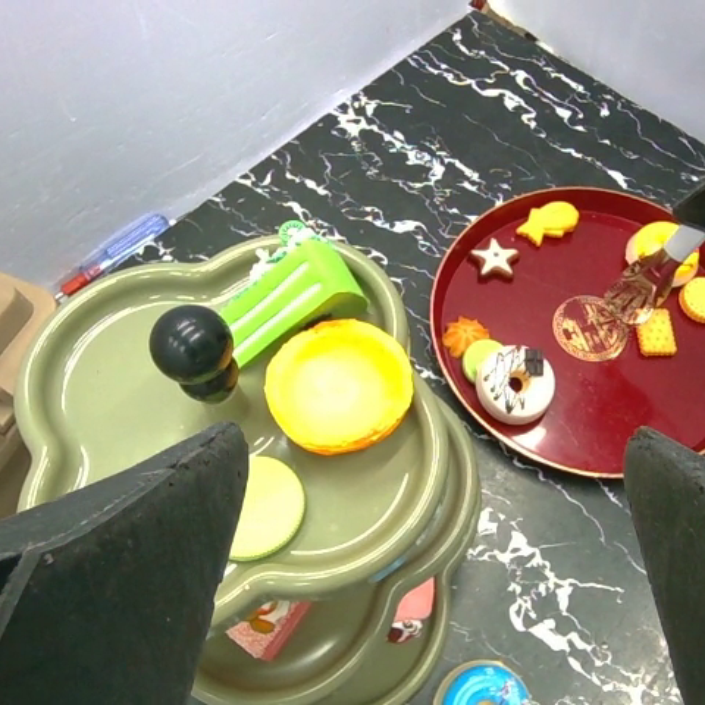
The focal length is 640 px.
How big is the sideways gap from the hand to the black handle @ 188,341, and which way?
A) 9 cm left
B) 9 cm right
A)

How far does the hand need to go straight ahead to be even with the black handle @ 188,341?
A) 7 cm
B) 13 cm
A)

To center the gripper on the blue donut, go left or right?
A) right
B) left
A)

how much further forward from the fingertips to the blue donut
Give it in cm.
3 cm

